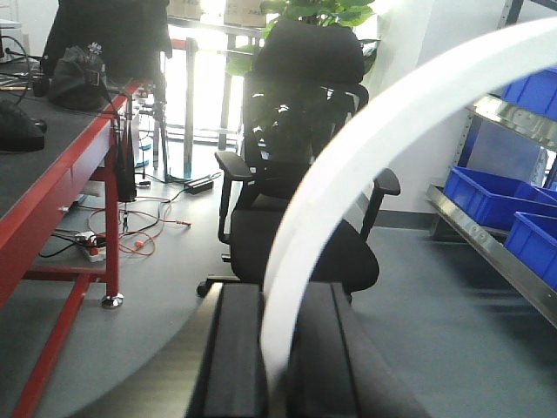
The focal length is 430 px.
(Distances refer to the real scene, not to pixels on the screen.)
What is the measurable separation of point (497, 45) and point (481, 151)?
8.391 ft

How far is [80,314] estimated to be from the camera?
1587 mm

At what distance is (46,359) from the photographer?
1233 millimetres

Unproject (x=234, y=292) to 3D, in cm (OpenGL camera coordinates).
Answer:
(-0.8, -2.4, -9.8)

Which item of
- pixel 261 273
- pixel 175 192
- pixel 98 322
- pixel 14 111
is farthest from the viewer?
pixel 175 192

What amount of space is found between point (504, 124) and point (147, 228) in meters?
1.685

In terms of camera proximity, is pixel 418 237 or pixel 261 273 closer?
pixel 261 273

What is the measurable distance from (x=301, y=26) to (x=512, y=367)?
1.495 metres

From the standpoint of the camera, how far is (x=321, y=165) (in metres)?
0.088

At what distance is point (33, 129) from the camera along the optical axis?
100.6cm

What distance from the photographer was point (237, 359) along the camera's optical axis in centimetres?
7.9

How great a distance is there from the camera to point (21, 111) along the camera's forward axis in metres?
1.034

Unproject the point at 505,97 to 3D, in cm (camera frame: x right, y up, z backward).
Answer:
(96.7, 37.0, -176.3)

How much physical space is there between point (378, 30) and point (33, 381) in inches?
94.80

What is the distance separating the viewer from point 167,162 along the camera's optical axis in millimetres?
2601

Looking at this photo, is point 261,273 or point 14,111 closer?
point 14,111

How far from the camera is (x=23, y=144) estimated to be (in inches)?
39.02

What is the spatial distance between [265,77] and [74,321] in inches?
43.91

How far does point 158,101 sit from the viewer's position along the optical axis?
1954 mm

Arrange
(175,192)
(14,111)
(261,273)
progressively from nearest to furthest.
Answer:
1. (14,111)
2. (261,273)
3. (175,192)

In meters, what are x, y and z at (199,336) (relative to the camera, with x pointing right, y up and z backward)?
(-0.013, -0.029, -0.085)

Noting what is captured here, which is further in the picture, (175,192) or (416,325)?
(175,192)

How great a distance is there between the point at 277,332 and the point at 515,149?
2.676m
